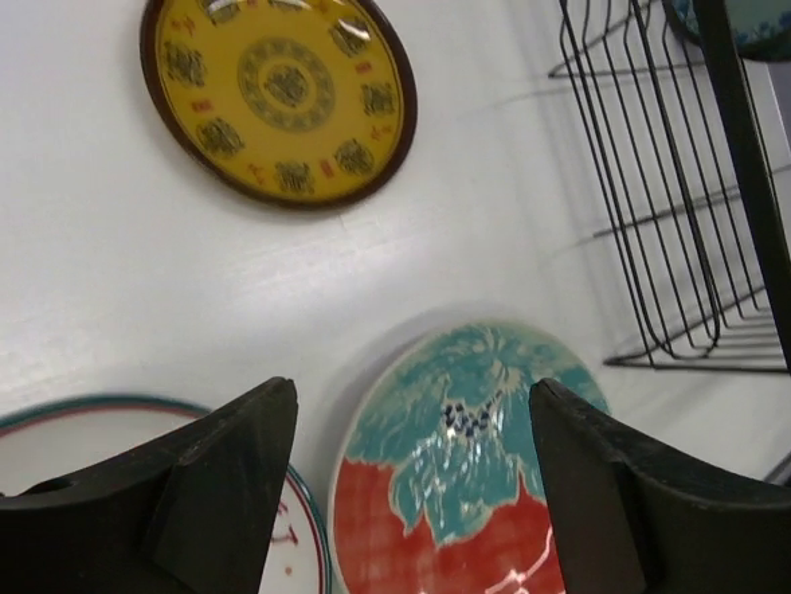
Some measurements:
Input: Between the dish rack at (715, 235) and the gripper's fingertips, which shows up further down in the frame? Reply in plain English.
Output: The gripper's fingertips are further down in the frame.
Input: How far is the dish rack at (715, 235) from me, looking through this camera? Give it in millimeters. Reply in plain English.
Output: Around 489 millimetres.
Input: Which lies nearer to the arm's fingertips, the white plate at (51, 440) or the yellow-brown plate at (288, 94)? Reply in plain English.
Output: The white plate.
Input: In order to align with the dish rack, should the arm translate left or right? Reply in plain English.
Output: That's right.
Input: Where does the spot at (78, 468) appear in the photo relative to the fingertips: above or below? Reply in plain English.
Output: In the photo, the spot at (78, 468) is below the fingertips.
